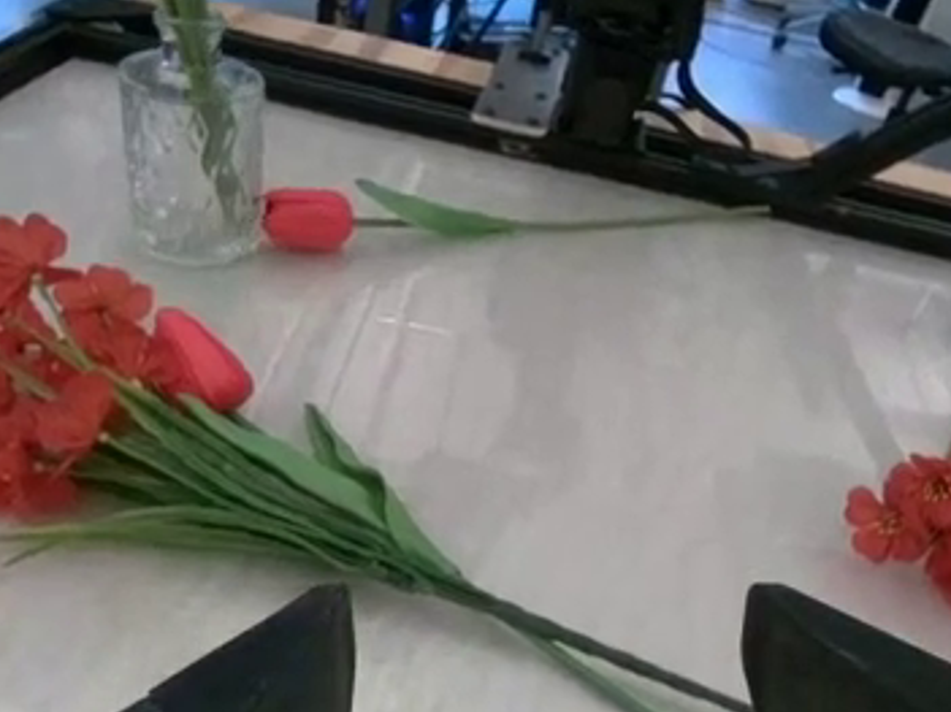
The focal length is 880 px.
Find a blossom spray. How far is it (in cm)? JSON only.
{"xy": [39, 347], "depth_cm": 29.2}
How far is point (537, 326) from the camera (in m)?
0.439
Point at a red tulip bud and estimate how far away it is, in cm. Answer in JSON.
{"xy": [196, 361], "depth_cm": 31.7}
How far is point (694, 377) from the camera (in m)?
0.430
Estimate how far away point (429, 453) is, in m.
0.356
